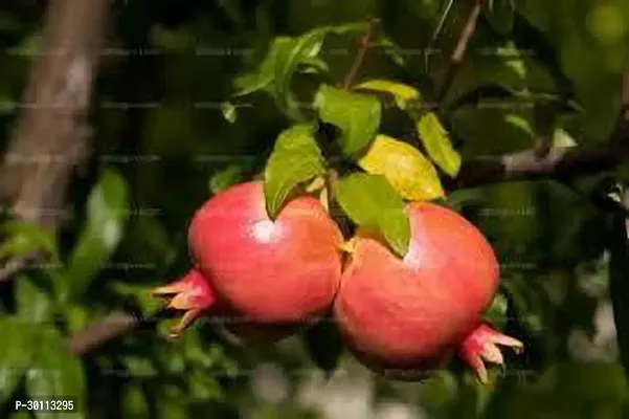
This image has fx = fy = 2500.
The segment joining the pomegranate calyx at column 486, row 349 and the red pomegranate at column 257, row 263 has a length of 12.5 centimetres.
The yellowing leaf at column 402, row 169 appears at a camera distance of 121.3 centimetres.
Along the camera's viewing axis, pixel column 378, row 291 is 116.7 centimetres out.
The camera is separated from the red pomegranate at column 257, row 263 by 116.4 centimetres.
